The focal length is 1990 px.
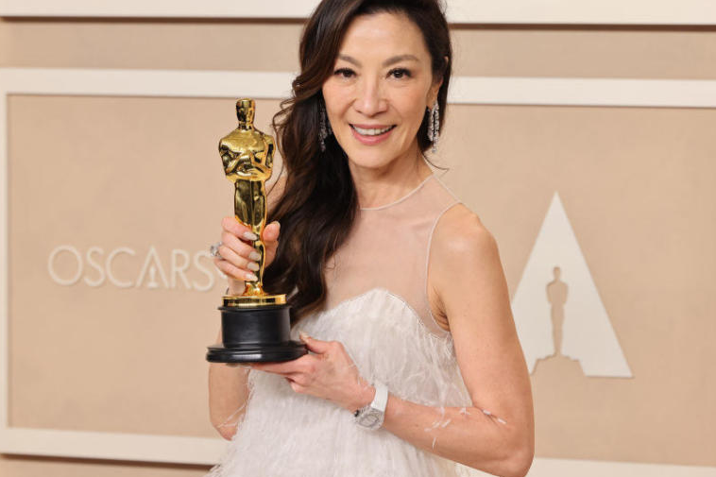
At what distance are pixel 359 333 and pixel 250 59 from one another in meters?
2.89

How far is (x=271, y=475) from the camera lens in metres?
3.10

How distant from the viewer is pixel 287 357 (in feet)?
9.07

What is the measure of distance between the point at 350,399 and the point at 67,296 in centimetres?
329

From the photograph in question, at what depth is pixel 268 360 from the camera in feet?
9.03

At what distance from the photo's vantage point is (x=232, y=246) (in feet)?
9.51

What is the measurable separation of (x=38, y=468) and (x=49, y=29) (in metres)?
1.35

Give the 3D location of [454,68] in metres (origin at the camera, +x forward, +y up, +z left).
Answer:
(5.54, 0.47, -0.27)

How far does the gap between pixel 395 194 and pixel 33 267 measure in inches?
120

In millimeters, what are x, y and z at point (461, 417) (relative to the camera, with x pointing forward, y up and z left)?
(2947, -264, -153)

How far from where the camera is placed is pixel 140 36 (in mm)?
5968

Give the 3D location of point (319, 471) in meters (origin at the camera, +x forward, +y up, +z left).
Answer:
(3.03, -0.35, 0.06)

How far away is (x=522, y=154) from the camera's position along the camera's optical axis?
5547mm

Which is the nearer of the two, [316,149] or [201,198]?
[316,149]

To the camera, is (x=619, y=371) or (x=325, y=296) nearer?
(x=325, y=296)

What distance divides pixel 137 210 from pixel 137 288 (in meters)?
0.23

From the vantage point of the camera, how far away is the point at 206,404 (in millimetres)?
5859

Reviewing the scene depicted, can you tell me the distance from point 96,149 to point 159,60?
12.9 inches

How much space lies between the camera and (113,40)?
6.00 meters

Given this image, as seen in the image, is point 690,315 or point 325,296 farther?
point 690,315

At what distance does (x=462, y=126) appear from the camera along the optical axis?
558 cm
